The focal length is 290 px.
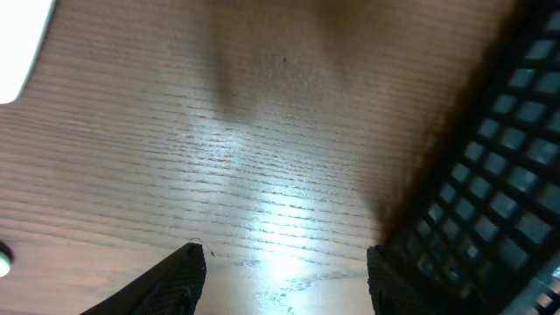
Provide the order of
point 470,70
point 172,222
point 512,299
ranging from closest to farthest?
1. point 512,299
2. point 470,70
3. point 172,222

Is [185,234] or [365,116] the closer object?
[365,116]

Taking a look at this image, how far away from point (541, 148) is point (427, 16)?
76 mm

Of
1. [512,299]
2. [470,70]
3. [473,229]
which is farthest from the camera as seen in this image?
[470,70]

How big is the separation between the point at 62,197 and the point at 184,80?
0.332 feet

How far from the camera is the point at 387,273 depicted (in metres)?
0.079

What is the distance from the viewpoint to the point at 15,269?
18.0 centimetres

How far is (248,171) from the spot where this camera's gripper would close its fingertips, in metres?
0.074

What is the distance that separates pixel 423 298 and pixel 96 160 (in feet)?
0.540

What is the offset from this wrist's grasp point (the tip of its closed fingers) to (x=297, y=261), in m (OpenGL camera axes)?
(0.012, -0.036, -0.096)

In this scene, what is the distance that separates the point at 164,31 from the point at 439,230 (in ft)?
0.546

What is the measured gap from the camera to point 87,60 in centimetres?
13.5

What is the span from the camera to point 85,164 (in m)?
0.155

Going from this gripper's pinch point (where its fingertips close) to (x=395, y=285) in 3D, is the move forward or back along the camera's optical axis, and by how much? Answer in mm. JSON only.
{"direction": "back", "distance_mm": 21}

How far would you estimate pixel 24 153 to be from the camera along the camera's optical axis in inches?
5.93

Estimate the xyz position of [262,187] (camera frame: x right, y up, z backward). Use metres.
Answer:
(-0.012, -0.018, -0.167)

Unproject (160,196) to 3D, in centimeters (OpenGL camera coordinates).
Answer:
(-7.1, -2.3, -16.6)

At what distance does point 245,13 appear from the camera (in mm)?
131

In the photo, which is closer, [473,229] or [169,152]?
[473,229]

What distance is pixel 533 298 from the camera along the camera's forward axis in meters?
0.092

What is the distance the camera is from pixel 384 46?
0.140m

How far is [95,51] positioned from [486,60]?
0.638 feet

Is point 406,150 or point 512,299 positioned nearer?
point 512,299

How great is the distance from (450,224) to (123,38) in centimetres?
18.0

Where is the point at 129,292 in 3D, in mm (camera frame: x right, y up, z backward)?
(-33, -30, -62)

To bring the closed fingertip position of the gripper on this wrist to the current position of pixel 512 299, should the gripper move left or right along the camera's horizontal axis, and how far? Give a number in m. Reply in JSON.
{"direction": "right", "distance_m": 0.080}

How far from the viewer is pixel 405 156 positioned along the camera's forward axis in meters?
0.165
